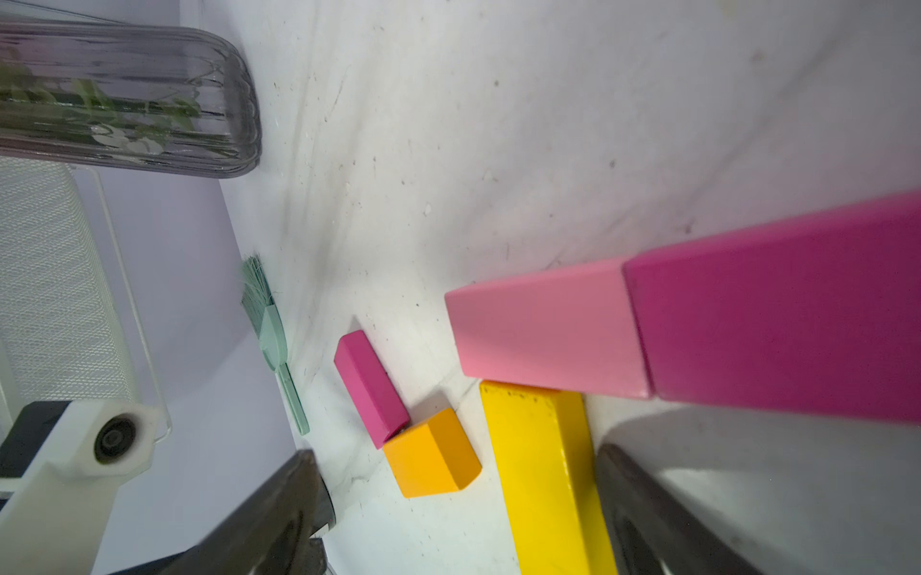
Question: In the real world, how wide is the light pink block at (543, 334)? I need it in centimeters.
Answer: 2.9cm

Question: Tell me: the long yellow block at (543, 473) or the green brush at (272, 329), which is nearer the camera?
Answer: the long yellow block

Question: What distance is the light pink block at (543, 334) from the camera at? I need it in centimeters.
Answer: 8.5cm

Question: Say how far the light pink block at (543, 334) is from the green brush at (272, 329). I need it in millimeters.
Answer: 360mm

